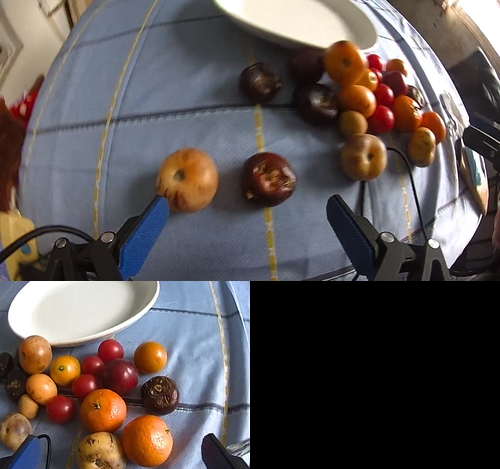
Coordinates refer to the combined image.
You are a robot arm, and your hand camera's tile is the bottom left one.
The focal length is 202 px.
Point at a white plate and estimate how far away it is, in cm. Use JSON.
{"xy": [81, 300], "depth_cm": 32.5}
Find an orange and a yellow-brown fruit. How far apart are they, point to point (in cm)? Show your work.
Orange: pixel (147, 440), depth ~ 15.5 cm
Yellow-brown fruit: pixel (101, 461), depth ~ 15.8 cm
Gap across the image ~ 4.2 cm
Depth gap = 15.8 - 15.5 = 0.3 cm
Total distance = sqrt(gap across the image**2 + depth gap**2) = sqrt(4.2**2 + 0.3**2) = 4.2 cm
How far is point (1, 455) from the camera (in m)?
0.20
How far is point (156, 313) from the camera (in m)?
0.30
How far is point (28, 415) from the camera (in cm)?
20.7
